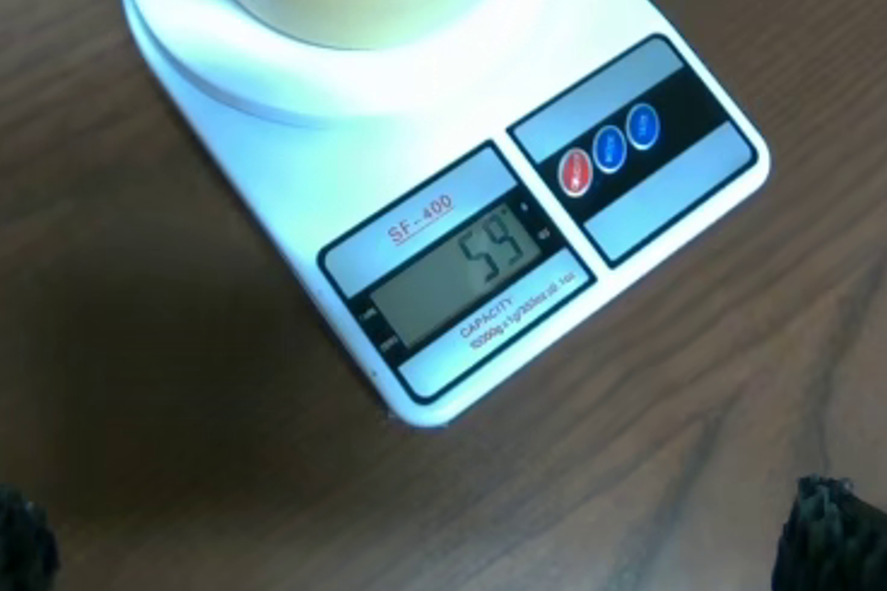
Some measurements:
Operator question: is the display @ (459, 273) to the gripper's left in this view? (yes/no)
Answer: no
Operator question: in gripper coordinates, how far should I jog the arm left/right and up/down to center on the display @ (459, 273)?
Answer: right by 1.2 cm, down by 3.5 cm
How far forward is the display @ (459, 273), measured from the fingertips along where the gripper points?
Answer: about 14.0 cm
